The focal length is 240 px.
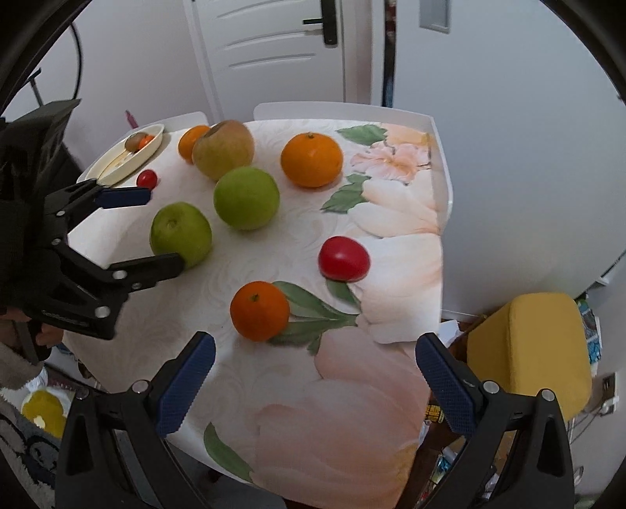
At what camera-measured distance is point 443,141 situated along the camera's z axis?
0.338 meters

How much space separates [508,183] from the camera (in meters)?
0.344

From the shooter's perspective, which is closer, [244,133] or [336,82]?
[244,133]

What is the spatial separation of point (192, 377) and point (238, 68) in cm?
140.8

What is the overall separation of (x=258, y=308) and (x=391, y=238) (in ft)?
0.384

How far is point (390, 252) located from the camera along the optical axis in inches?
6.96

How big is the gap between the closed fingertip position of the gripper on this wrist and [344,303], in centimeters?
3.7

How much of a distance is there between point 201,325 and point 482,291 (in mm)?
813

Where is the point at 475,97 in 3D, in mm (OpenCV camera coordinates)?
(259, -271, 244)

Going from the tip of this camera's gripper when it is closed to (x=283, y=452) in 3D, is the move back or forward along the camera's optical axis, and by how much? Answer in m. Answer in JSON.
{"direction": "back", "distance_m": 0.023}

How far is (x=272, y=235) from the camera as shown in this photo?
19.6 cm

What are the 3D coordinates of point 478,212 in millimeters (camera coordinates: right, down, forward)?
(364, -122, 432)

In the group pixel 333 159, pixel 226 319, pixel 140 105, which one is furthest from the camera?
pixel 140 105

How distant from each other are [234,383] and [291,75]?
1.283 m

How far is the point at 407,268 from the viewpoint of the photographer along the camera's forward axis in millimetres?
165

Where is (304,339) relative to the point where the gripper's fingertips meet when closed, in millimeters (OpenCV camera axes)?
(-7, 8, 17)

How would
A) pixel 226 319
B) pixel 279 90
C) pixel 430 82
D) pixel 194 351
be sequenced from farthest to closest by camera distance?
pixel 279 90, pixel 430 82, pixel 226 319, pixel 194 351

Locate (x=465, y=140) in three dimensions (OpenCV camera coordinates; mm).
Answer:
(267, -223, 316)

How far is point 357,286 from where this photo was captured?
0.536 feet

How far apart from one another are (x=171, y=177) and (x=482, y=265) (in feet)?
2.441

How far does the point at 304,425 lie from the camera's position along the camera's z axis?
11.5 centimetres

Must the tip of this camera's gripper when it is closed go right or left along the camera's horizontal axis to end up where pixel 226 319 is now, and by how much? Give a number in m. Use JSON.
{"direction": "left", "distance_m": 0.062}

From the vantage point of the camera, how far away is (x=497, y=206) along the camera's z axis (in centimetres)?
39.7

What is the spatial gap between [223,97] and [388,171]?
134.9 cm

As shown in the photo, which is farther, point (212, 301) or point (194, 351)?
point (212, 301)

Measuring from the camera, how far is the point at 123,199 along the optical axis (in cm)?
15.4

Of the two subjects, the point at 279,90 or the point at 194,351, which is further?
the point at 279,90
